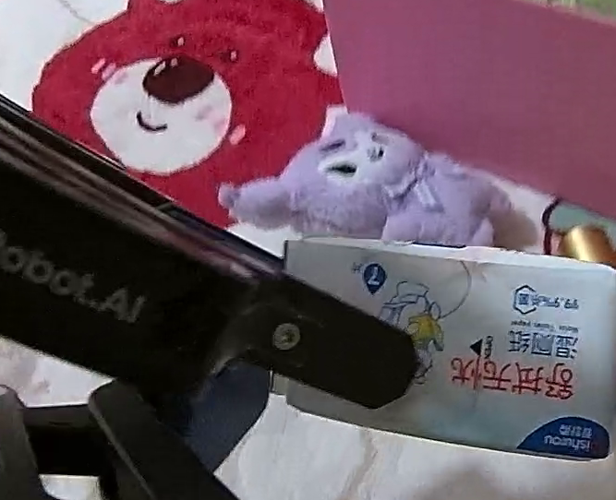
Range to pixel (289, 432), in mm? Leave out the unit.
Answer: 267
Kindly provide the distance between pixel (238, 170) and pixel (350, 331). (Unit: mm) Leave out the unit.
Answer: 251
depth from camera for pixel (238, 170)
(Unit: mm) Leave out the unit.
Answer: 361
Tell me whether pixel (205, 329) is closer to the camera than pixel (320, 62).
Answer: yes
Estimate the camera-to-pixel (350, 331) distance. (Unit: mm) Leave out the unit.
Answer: 120
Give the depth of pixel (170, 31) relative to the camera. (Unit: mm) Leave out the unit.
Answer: 456
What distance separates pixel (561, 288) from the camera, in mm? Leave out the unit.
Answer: 125
